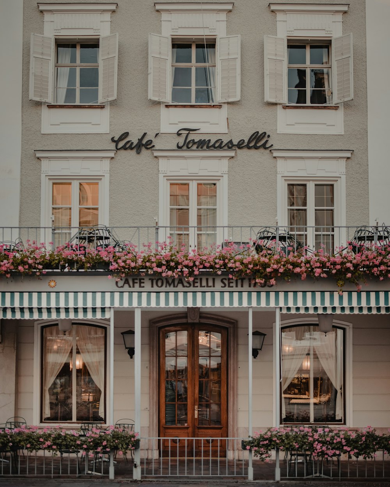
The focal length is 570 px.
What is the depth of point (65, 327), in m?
11.281
